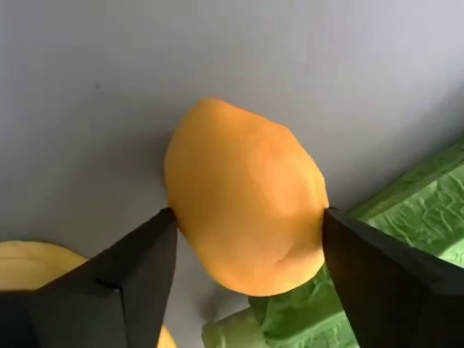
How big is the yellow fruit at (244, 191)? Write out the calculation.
Real span ≈ 6.6 cm
Opposite edges: (191, 110), (304, 283)
Span in the image = √((304 − 191)² + (283 − 110)²) = 207 px
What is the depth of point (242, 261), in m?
0.091
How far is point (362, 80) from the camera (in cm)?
15.0
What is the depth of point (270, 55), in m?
0.128
